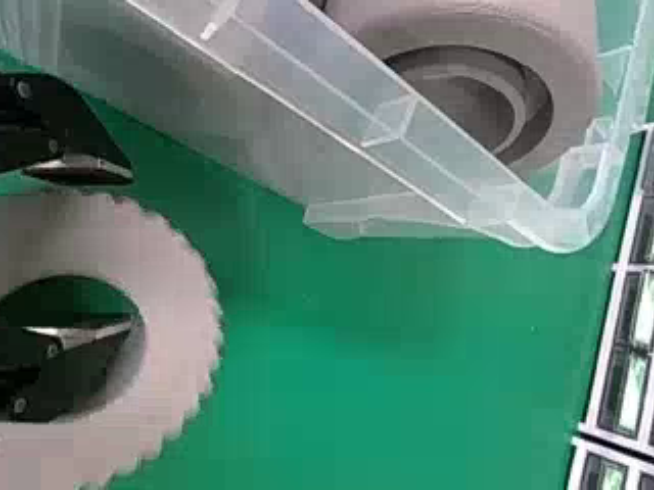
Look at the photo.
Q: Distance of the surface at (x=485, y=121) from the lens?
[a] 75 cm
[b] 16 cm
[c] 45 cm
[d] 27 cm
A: b
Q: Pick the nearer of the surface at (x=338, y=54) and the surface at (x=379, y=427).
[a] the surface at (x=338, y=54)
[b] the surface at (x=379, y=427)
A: a
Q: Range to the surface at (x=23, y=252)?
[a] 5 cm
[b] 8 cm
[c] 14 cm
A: c
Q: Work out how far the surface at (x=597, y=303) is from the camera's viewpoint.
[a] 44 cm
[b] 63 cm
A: a
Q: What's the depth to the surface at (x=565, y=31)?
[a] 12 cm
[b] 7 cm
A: a
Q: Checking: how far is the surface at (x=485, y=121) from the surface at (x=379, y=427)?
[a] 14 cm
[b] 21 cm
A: b
